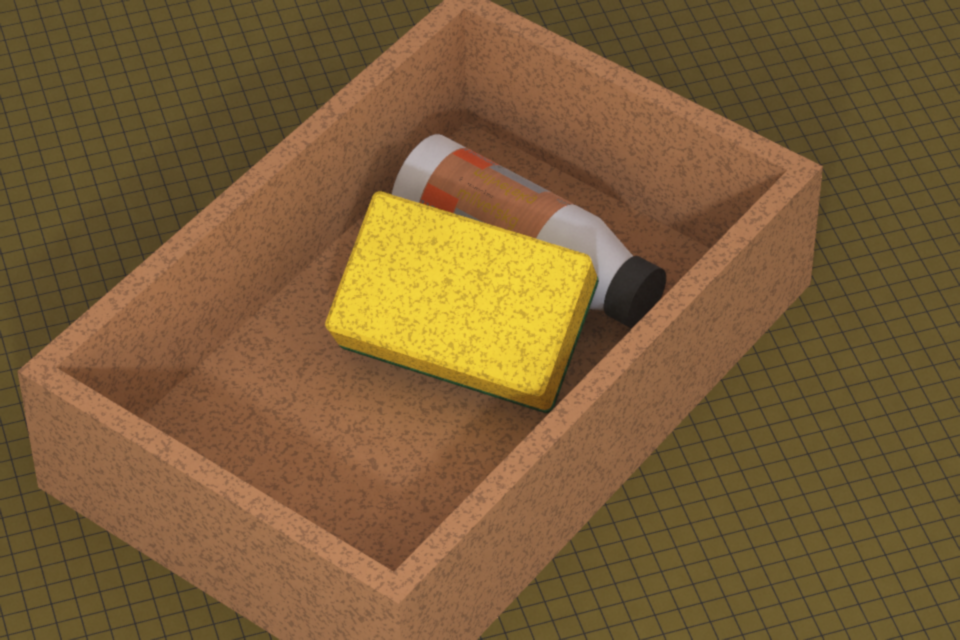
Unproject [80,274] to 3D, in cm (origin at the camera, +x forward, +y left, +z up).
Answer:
(138.8, 18.3, 2.1)

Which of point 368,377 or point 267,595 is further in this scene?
point 368,377

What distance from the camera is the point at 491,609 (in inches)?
48.98

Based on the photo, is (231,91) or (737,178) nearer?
(737,178)

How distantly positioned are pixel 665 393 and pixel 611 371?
0.056 meters

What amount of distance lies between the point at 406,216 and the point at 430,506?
0.128 m

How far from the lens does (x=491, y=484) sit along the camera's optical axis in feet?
3.952

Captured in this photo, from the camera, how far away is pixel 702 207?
1378mm

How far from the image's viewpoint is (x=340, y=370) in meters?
1.343

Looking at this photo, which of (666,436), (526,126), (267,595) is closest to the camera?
(267,595)

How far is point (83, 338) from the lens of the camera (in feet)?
4.132

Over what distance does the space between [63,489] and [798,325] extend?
337 millimetres

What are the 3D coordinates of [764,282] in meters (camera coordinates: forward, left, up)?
(1.331, -0.125, 0.016)

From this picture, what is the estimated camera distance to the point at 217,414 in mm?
1326

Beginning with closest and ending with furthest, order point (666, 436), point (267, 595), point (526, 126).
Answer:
1. point (267, 595)
2. point (666, 436)
3. point (526, 126)

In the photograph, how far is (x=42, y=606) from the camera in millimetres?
1259

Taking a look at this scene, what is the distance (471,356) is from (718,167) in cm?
14.9

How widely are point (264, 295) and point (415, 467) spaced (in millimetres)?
119

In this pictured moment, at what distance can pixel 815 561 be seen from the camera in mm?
1272

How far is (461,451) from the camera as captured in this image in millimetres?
1311

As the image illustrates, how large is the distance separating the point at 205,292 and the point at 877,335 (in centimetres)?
30.1

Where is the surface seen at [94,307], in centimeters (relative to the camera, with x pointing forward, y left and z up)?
(127.1, 16.2, 0.5)

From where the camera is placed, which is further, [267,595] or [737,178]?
[737,178]
